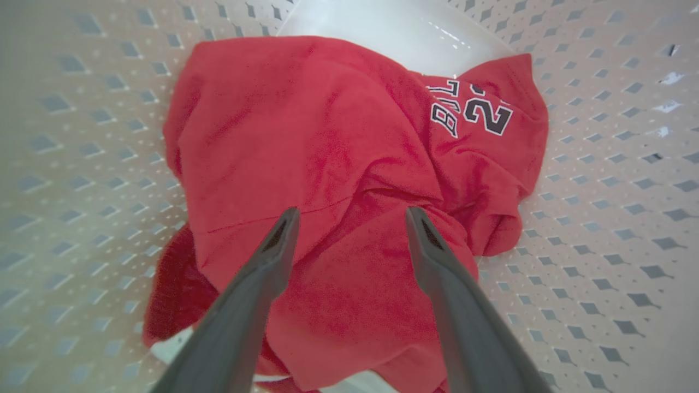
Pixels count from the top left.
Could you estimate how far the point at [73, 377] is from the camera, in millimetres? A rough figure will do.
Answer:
The point at [73, 377] appears at a camera distance of 107 mm.
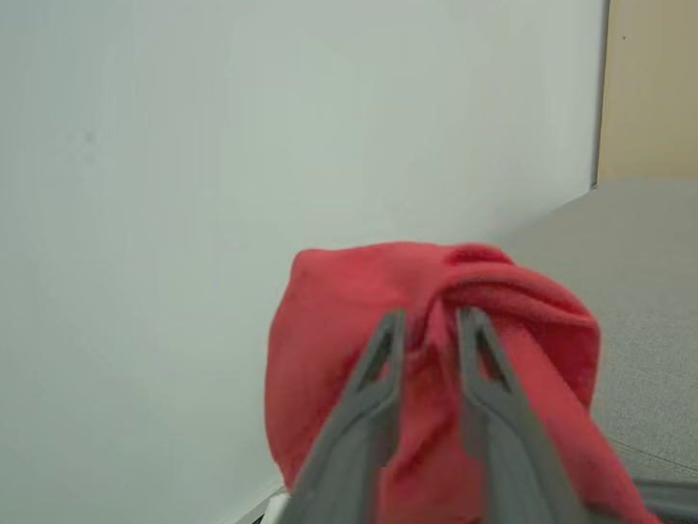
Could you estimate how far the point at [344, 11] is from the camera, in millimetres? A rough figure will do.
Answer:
The point at [344, 11] appears at a camera distance of 701 mm.
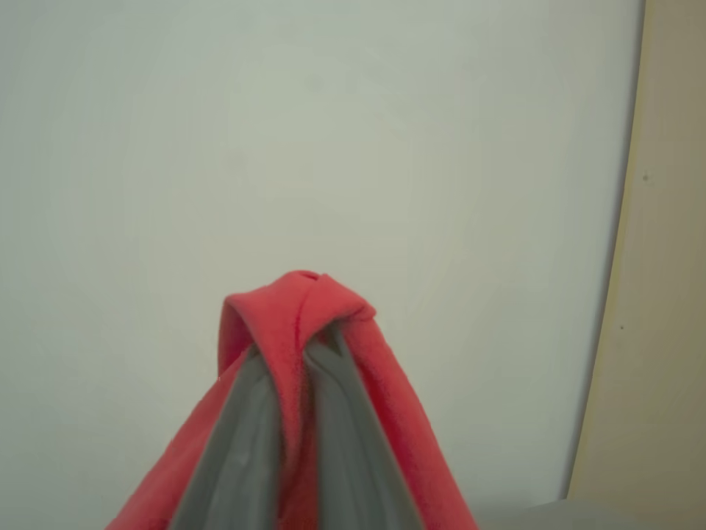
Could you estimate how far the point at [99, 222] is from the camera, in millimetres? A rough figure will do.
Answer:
The point at [99, 222] appears at a camera distance of 420 mm.
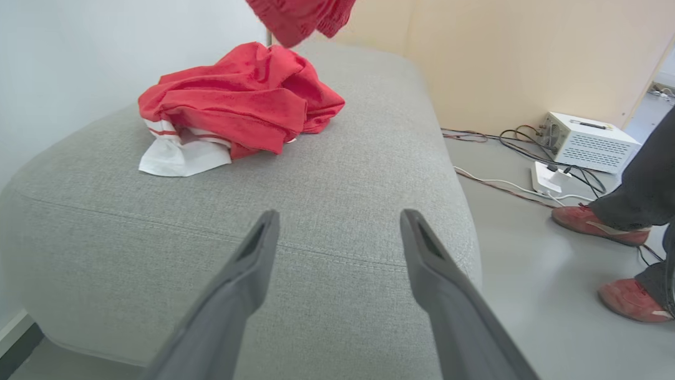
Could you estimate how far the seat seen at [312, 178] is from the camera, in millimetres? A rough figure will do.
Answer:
The seat seen at [312, 178] appears at a camera distance of 337 mm.
